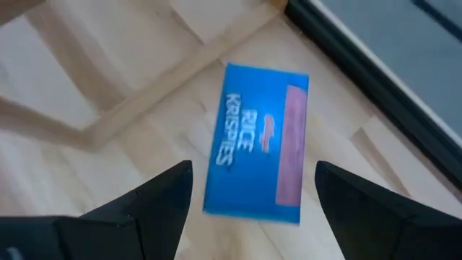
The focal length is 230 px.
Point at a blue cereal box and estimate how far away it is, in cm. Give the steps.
Pixel: (255, 165)
Edge pixels: (250, 217), (270, 69)
Apparent size = √((270 − 250)² + (217 − 69)²) = 149 px
Physical size ≈ 6.9 cm
Distance from the camera = focal length × physical size ÷ apparent size = 230 × 6.9 ÷ 149 = 10.7 cm
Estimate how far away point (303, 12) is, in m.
0.259
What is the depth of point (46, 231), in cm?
3.5
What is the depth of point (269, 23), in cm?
27.3
